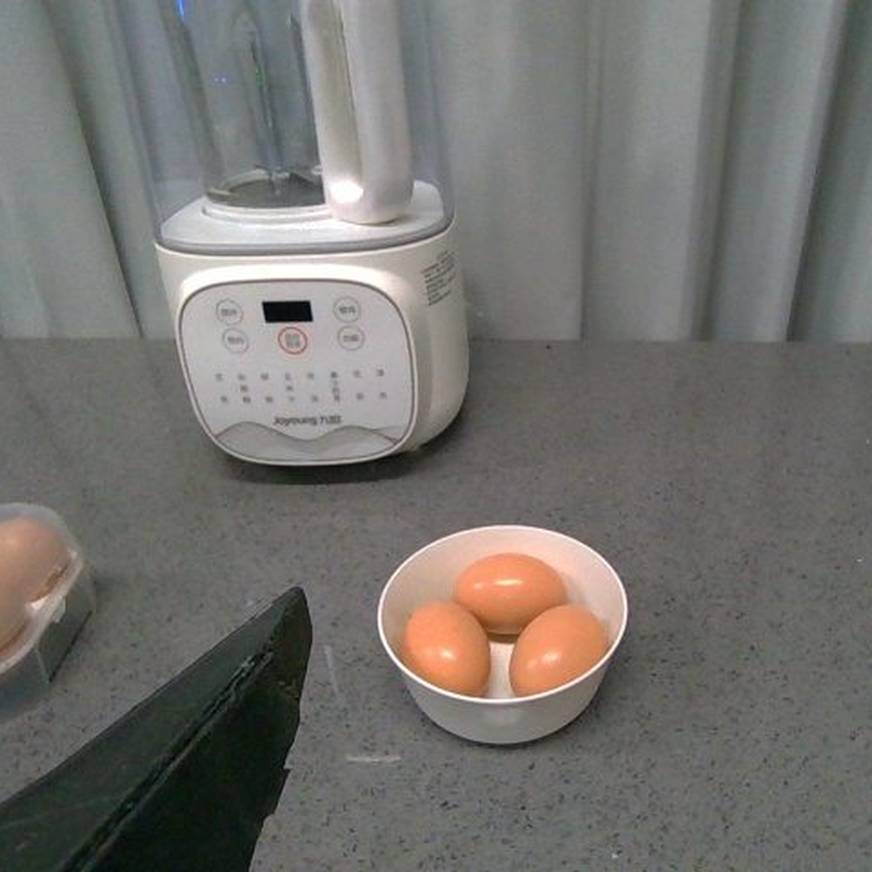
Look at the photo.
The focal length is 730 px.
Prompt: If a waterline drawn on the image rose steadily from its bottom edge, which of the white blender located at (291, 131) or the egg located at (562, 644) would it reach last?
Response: The white blender

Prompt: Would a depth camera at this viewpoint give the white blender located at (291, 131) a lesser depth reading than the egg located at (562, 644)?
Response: No

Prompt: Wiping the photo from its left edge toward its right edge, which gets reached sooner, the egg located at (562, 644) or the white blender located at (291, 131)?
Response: The white blender

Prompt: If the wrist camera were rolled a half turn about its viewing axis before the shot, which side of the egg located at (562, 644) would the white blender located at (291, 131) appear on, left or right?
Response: Right

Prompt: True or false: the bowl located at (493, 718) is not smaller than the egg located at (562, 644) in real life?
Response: True

